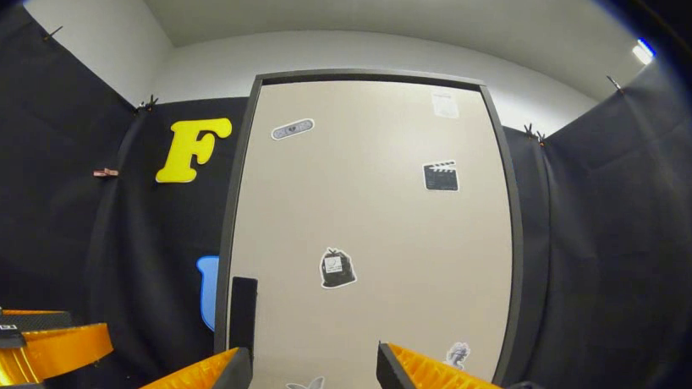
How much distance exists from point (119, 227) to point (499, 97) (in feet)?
6.19

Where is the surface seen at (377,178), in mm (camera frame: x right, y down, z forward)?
(39, -23, 334)

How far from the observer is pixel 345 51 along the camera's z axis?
1.42 m

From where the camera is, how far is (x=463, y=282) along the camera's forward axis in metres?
0.28

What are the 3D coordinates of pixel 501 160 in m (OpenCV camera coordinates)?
(0.215, -0.059, 0.330)

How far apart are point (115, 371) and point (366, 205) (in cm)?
106.8

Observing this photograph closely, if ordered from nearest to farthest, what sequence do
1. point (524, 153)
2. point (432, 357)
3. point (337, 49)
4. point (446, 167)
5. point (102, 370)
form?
point (432, 357), point (446, 167), point (102, 370), point (524, 153), point (337, 49)

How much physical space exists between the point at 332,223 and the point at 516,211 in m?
0.24

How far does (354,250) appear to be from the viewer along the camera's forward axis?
0.30 m

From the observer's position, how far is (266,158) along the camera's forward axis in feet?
1.16

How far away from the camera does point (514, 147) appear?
97.8 cm

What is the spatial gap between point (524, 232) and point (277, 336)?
943 millimetres

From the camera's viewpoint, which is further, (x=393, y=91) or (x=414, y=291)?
(x=393, y=91)

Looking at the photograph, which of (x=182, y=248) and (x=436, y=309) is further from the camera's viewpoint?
(x=182, y=248)

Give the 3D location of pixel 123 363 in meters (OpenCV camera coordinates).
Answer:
(-0.753, 0.644, 0.516)

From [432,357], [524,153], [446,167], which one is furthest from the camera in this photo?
[524,153]

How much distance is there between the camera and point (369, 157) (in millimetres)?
345

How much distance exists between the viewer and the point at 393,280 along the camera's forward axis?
287mm

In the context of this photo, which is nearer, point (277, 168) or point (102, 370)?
point (277, 168)

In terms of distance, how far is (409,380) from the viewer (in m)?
0.09

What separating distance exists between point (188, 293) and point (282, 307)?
0.59 metres

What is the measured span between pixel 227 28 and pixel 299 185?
6.007 ft

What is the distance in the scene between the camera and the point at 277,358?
25.7cm
